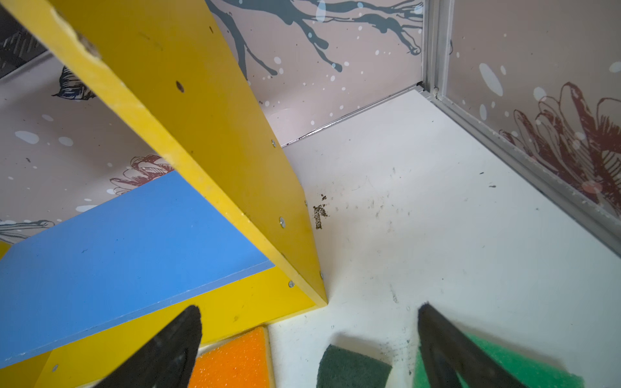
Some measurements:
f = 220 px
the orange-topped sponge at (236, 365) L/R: left
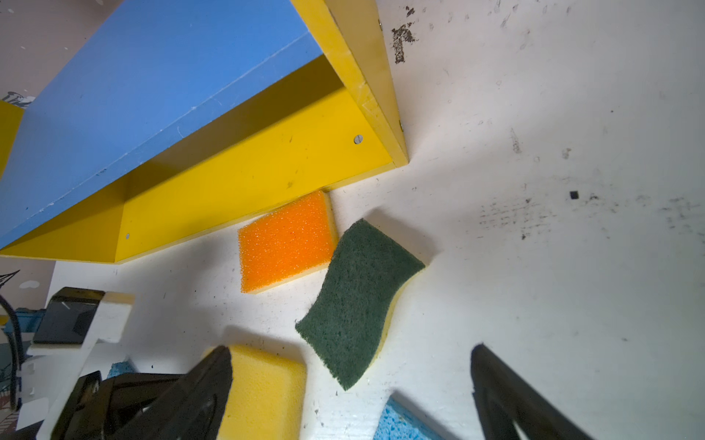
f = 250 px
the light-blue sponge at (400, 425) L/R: right
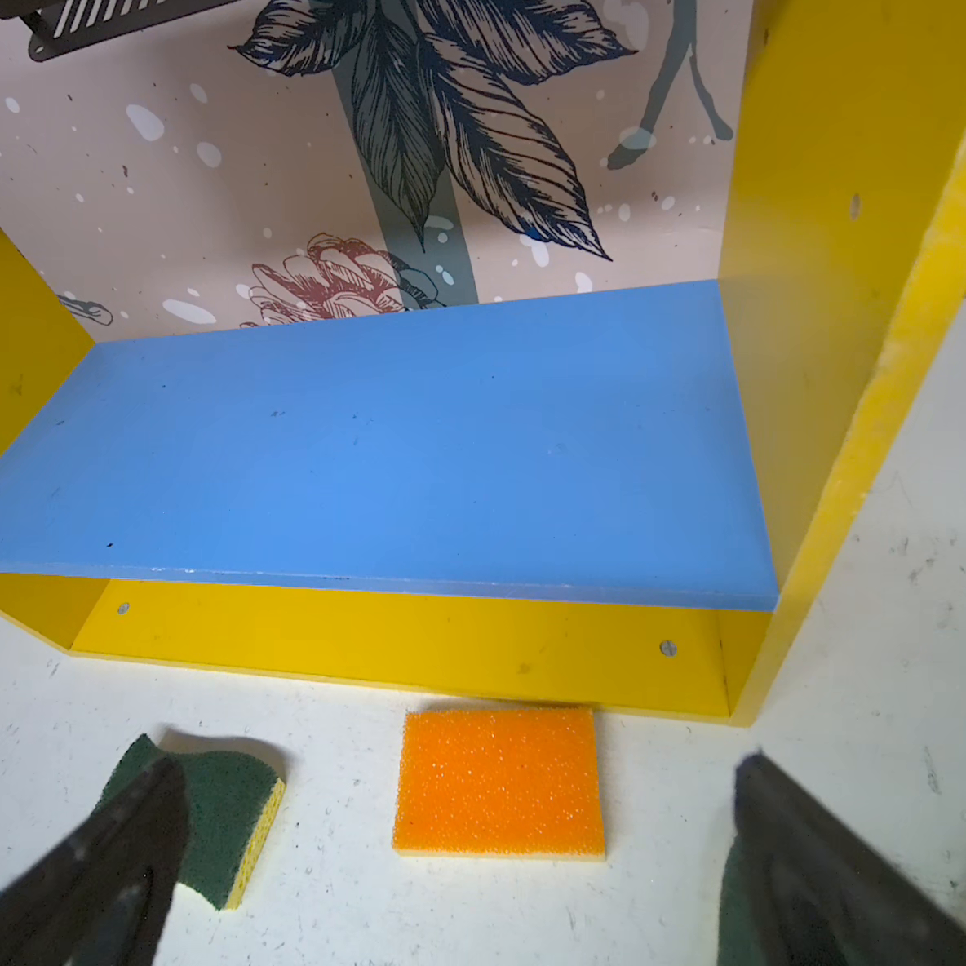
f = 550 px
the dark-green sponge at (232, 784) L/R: left
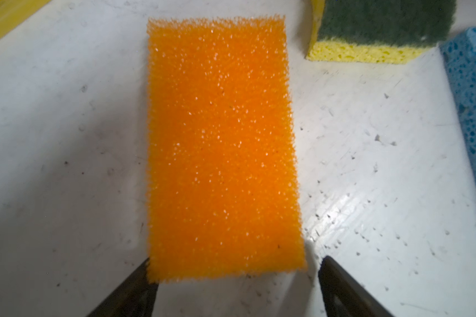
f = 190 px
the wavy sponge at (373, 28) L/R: right
